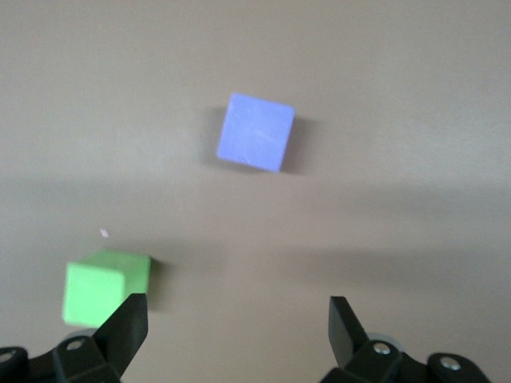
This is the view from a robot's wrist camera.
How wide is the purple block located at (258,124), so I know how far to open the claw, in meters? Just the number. 0.059
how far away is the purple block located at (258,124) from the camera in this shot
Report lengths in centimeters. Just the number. 28.2
